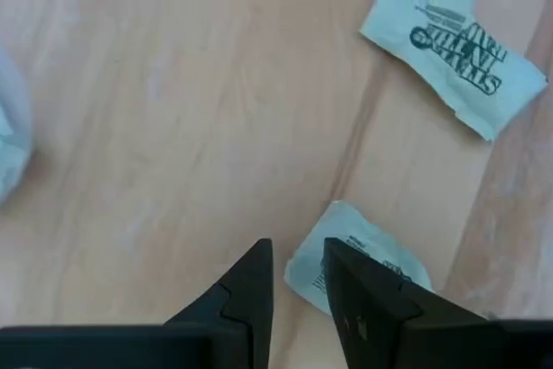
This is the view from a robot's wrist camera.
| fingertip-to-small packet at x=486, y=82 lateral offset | 6 cm right. |
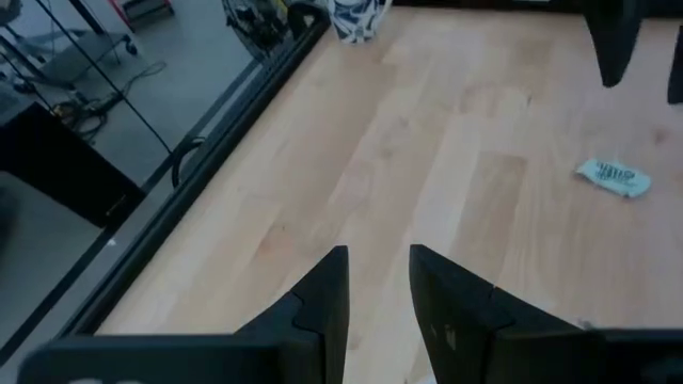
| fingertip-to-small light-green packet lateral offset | 25 cm right. |
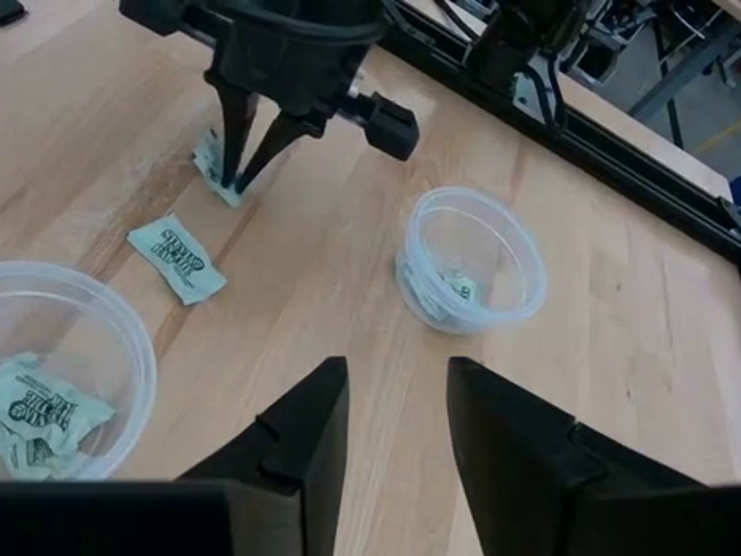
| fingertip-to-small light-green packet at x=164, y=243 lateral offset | 12 cm left. |
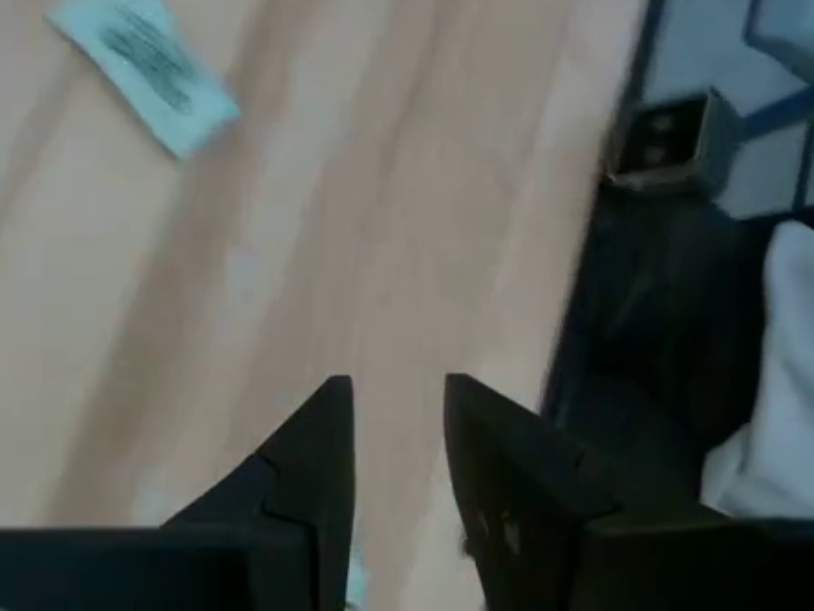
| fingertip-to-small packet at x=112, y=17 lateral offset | 8 cm left. |
